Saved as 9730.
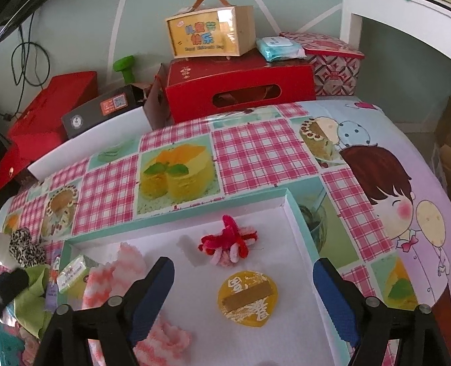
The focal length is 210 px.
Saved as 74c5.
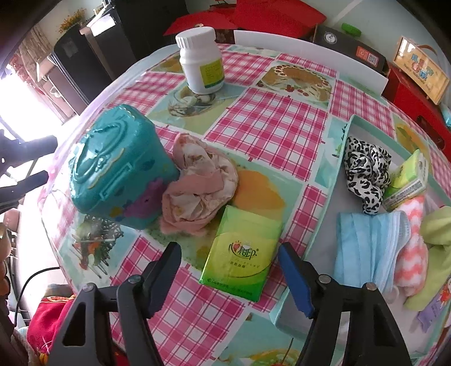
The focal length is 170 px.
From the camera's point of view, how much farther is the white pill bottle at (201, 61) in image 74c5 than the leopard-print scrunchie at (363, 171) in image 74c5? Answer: About 0.049 m further away.
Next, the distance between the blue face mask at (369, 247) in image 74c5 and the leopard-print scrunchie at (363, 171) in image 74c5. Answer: Best guess: 0.062 m.
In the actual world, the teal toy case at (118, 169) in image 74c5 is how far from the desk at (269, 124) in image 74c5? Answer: Roughly 0.162 m.
